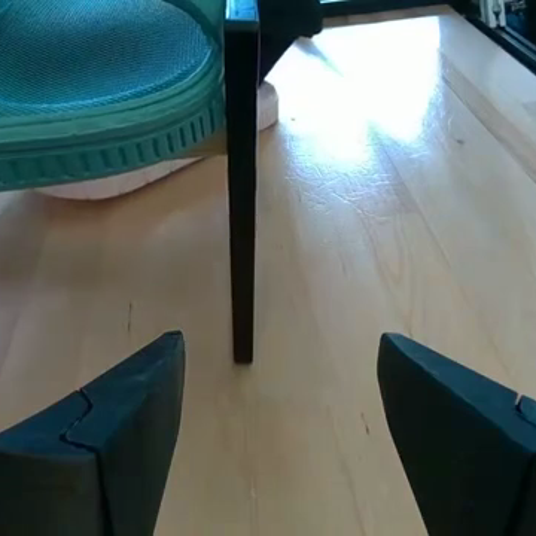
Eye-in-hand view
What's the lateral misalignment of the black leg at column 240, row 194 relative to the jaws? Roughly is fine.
Left: 1 cm.
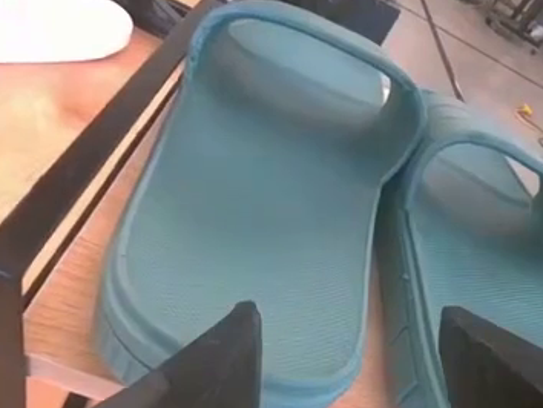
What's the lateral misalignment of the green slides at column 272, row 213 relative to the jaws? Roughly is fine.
Left: 2 cm.
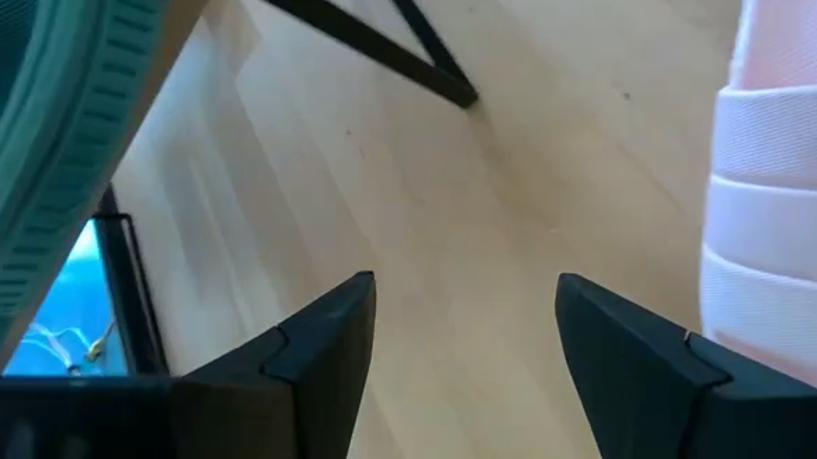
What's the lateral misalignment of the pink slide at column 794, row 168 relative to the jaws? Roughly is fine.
Right: 8 cm.
